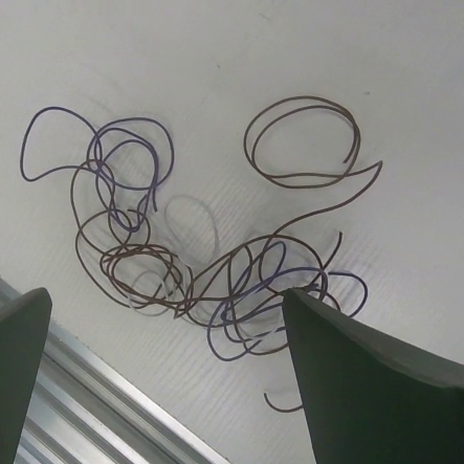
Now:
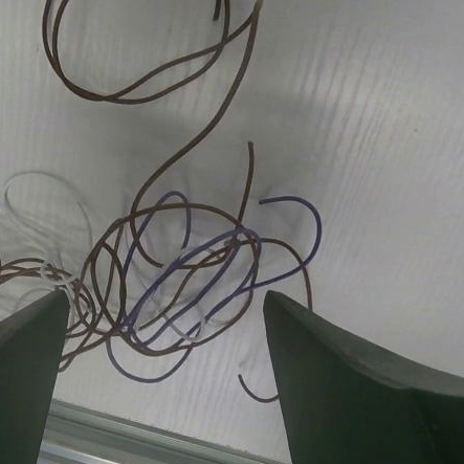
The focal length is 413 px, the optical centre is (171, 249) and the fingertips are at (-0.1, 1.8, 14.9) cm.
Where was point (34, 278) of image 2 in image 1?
[158, 260]
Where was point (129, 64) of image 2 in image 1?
[286, 164]
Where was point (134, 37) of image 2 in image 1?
[295, 152]
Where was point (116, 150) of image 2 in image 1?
[255, 208]
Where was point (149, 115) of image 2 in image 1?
[283, 196]
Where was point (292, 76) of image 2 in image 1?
[377, 208]
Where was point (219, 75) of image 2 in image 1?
[333, 192]
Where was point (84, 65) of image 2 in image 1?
[260, 153]
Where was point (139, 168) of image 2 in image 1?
[264, 223]
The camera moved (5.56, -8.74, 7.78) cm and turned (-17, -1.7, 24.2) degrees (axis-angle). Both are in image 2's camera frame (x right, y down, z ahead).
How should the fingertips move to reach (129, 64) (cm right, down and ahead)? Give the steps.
In image 1: (286, 164)
Lens distortion: small
Without the rotation = (286, 164) rotated by (17, 1.7, -24.2) degrees = (236, -25)
Shift in x = 236 − 129 = 107 px
Pixels from centre = 236 − 171 = 65 px
Depth = (focal length × move right − pixels from centre × move ahead) ÷ shift = (413 × 5.56 − 65 × 7.78) ÷ 107 = (2296.28 − 505.7) ÷ 107 = 1790.58 ÷ 107 = 16.7 cm
Right of the camera = (x − centre x) × depth ÷ focal length = (129 − 171) × 16.7 ÷ 413 = -1.7 cm
Down from the camera = (y − centre y) × depth ÷ focal length = (64 − 249) × 16.7 ÷ 413 = -7.5 cm
From the fingertips = (right, down, depth) − fingertips = (-1.7, -7.5, 16.7) − (-0.1, 1.8, 14.9) = (-1.6, -9.3, 1.8) cm
Would the fingertips close on that exact spot? no
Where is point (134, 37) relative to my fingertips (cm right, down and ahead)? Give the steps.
In image 1: (295, 152)
Lens distortion: small
Without the rotation = (295, 152) rotated by (17, 1.7, -24.2) degrees = (240, -44)
Shift in x = 240 − 134 = 106 px
Pixels from centre = 240 − 171 = 69 px
Depth = (focal length × move right − pixels from centre × move ahead) ÷ shift = (413 × 5.56 − 69 × 7.78) ÷ 106 = (2296.28 − 536.82) ÷ 106 = 1759.46 ÷ 106 = 16.6 cm
Right of the camera = (x − centre x) × depth ÷ focal length = (134 − 171) × 16.6 ÷ 413 = -1.5 cm
Down from the camera = (y − centre y) × depth ÷ focal length = (37 − 249) × 16.6 ÷ 413 = -8.5 cm
From the fingertips = (right, down, depth) − fingertips = (-1.5, -8.5, 16.6) − (-0.1, 1.8, 14.9) = (-1.4, -10.3, 1.7) cm
Would the fingertips close on that exact spot? no
